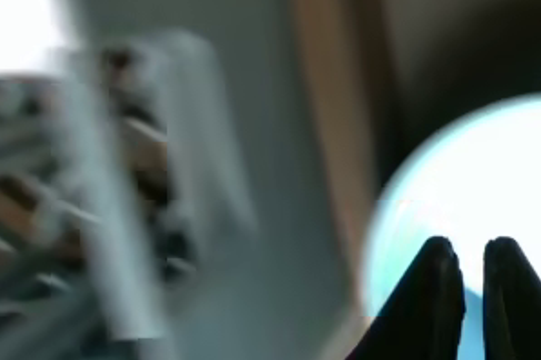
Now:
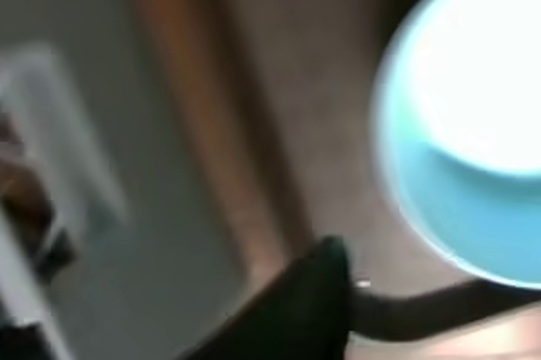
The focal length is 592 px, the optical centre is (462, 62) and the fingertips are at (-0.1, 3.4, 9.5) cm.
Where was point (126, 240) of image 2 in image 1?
[247, 256]
